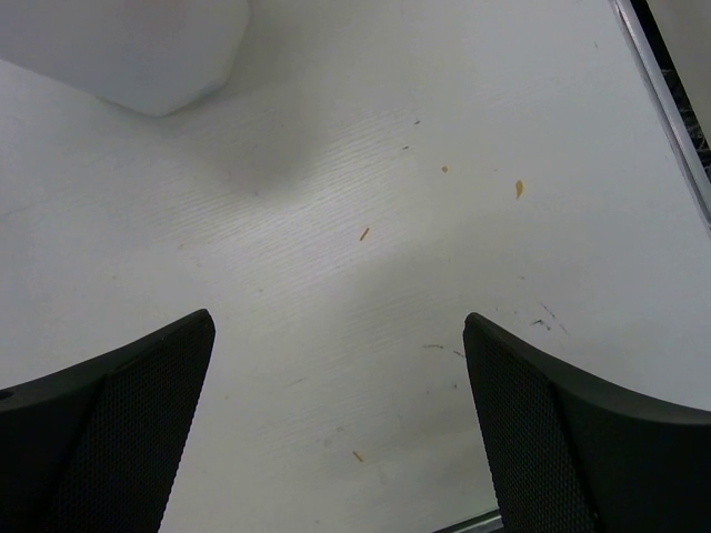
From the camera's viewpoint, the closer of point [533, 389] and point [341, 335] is point [533, 389].
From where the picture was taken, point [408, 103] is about 348 mm away.
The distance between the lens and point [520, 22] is 341 mm.
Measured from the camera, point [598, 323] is 342 mm away.
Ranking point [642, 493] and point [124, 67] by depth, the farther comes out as point [124, 67].
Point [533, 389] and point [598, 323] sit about 295 mm from each other.
